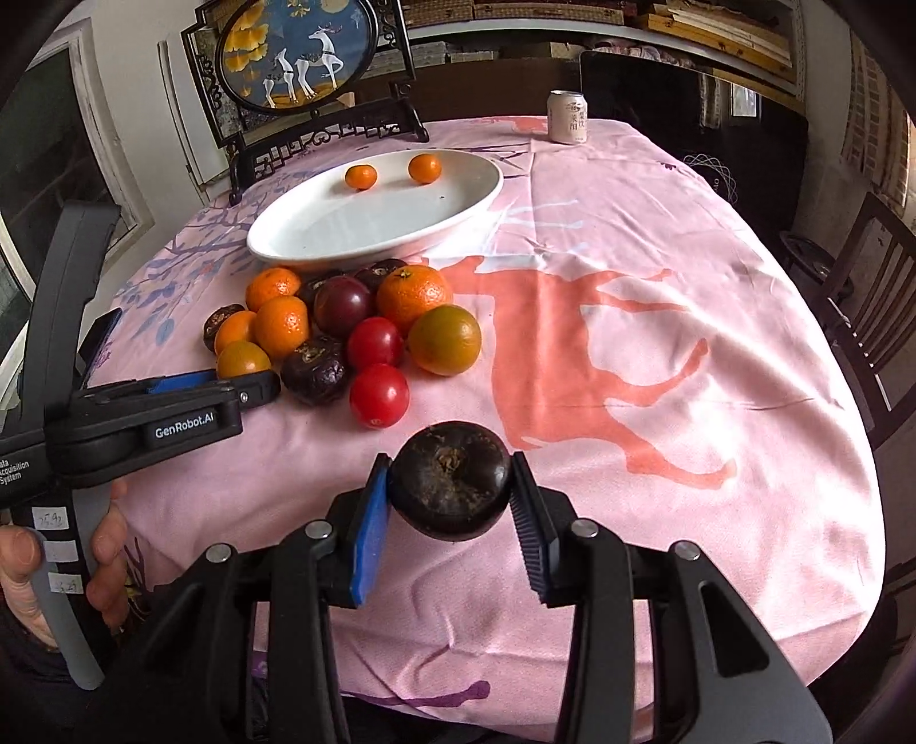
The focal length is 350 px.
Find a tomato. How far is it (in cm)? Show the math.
Position in the image: (379, 394)
Edges: (379, 363), (379, 428)
Apparent size = 428 − 363 = 65 px
Actual size ≈ 3.1 cm
Distance from the camera = focal length × actual size ÷ apparent size = 350 × 3.1 ÷ 65 = 16.7 cm
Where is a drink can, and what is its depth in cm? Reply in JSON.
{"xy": [567, 109], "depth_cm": 40.5}
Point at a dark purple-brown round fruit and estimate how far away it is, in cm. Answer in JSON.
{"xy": [450, 474], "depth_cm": 10.6}
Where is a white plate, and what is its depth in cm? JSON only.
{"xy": [322, 223], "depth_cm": 32.7}
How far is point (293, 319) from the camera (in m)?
0.193
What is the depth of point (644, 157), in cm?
37.7
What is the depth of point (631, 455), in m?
0.138
